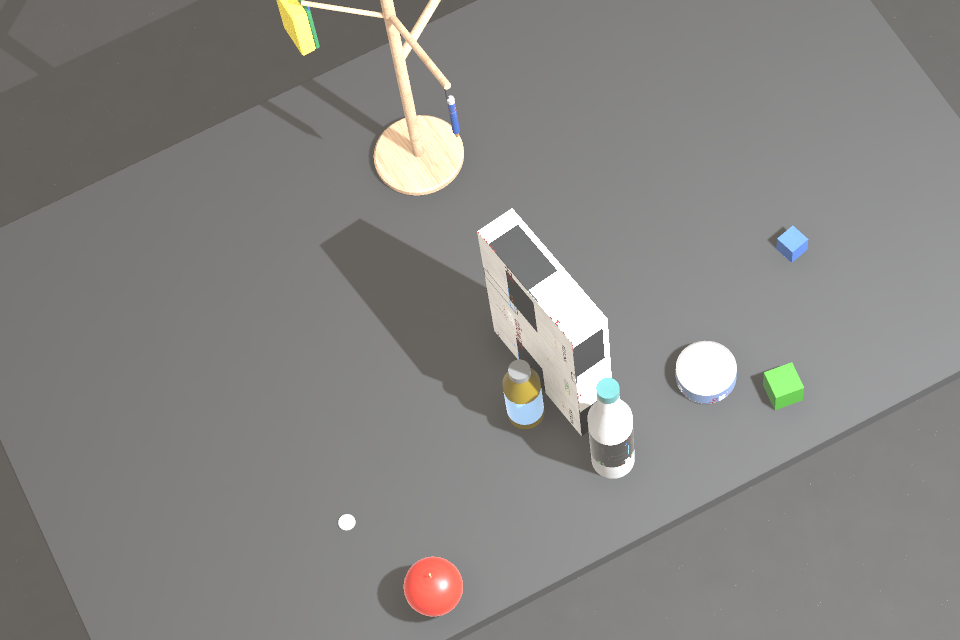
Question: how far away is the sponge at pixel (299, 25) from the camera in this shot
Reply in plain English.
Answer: Roughly 2.94 m.

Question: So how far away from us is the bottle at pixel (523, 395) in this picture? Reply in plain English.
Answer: The depth is 2.96 m.

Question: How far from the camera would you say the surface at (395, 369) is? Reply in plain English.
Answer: 3.12 m or so.

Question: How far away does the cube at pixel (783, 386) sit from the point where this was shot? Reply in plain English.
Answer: It's 3.01 m away.

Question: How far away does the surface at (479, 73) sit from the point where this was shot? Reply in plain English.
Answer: Looks like 3.33 m.

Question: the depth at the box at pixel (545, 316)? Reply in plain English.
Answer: Depth: 2.82 m.

